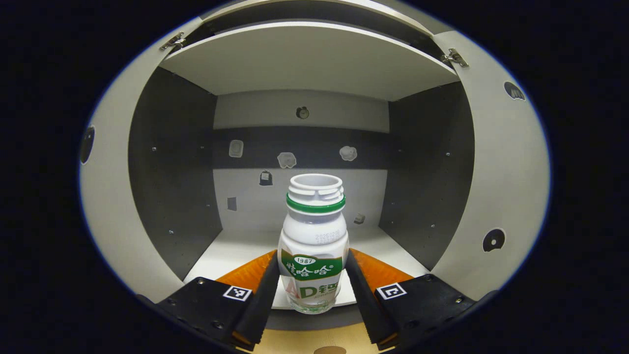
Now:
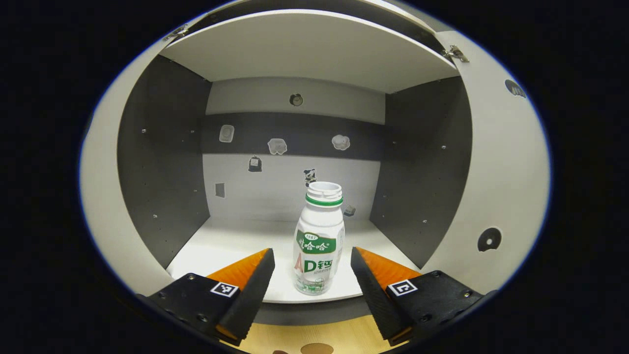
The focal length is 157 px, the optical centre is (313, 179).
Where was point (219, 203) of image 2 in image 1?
[231, 216]
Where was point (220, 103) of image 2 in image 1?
[227, 117]
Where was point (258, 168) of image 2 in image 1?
[269, 182]
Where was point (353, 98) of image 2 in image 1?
[357, 108]
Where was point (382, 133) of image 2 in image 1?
[388, 142]
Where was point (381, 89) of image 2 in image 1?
[384, 97]
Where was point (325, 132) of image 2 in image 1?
[332, 143]
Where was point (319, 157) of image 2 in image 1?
[328, 169]
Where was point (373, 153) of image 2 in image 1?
[380, 162]
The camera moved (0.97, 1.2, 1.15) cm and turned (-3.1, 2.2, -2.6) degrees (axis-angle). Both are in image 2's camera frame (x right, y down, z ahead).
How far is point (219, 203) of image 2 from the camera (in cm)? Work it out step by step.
In image 1: (231, 216)
Lens distortion: too large to triangulate
Estimated depth ≈ 38.3 cm
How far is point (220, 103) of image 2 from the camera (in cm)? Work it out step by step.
In image 1: (227, 117)
Lens distortion: too large to triangulate
Estimated depth ≈ 31.2 cm
